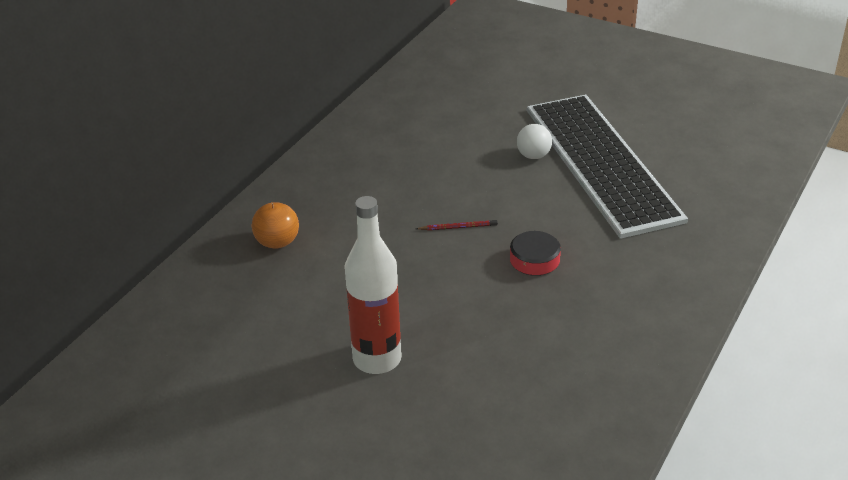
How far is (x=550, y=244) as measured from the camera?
1953 millimetres

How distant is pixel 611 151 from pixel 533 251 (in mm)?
357

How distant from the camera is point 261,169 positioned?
2.296 meters

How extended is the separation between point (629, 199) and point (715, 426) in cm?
104.8

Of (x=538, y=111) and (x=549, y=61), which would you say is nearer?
(x=538, y=111)

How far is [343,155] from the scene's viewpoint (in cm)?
223.2

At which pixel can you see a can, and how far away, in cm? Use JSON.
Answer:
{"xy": [535, 253], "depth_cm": 193.5}

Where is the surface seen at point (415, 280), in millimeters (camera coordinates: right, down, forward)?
(-14, 68, 1943)

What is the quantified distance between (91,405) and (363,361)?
412 millimetres

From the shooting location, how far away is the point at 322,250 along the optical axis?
2010 mm

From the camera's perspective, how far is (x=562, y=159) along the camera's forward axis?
219.9 cm

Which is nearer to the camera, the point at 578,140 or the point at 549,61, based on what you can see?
the point at 578,140

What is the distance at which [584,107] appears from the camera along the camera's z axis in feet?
7.592

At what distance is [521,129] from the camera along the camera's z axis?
2.286 meters

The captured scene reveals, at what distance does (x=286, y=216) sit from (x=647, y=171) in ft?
2.212

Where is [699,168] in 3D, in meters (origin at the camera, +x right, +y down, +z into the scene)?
(0.516, -0.134, 2.171)

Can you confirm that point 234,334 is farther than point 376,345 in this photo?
Yes

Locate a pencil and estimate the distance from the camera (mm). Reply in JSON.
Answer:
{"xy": [459, 225], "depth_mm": 2043}

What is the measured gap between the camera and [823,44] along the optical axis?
4.342 m
